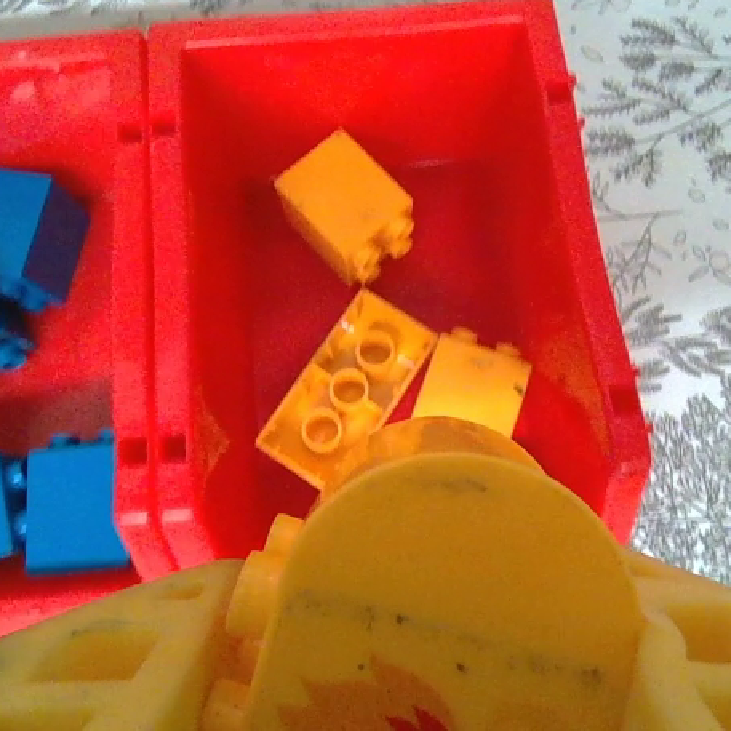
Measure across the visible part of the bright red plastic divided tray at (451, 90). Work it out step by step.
True span: about 11.7 cm
Opposite edges: (155, 292), (602, 266)
Apparent span = sqrt((602 - 155)^2 + (292 - 266)^2) = 448 px
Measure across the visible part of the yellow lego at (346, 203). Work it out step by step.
True span: about 4.8 cm
Opposite edges: (303, 156), (393, 256)
Apparent span = sqrt((393 - 303)^2 + (256 - 156)^2) = 135 px
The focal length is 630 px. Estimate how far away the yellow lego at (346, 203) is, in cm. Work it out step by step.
Distance from the camera = focal length * true span / apparent span = 630 * 4.8 / 135 = 22.4 cm
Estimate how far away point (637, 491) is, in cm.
15.8
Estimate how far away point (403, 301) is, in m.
0.240
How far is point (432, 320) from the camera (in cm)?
23.8
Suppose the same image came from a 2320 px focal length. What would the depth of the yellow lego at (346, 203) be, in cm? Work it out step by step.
Distance from the camera = focal length * true span / apparent span = 2320 * 4.8 / 135 = 82.5 cm
